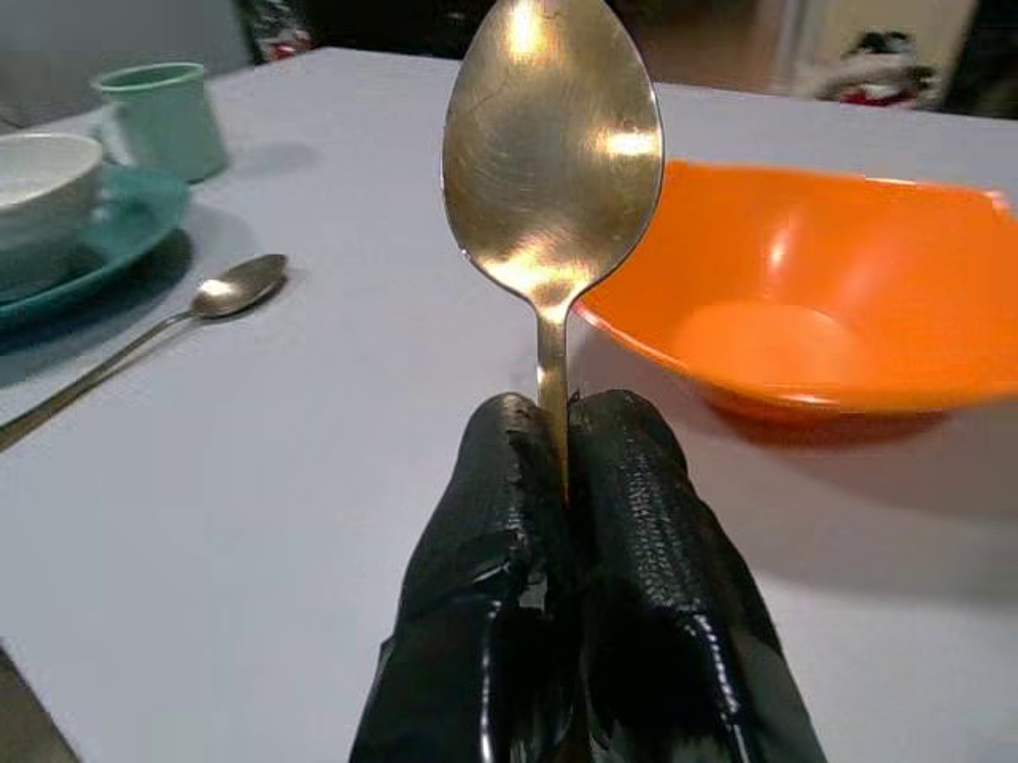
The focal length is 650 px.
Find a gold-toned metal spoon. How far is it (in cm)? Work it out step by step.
Position in the image: (552, 151)
Edges: (457, 237), (640, 237)
Span in the image = 640 - 457 = 183 px
Physical span: about 3.4 cm
Distance from the camera = focal length * physical span / span in the image = 650 * 3.4 / 183 = 12.1 cm
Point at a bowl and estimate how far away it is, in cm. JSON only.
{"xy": [807, 294], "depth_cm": 31.0}
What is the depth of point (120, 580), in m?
0.213
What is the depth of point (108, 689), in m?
0.188
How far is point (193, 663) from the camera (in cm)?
19.2
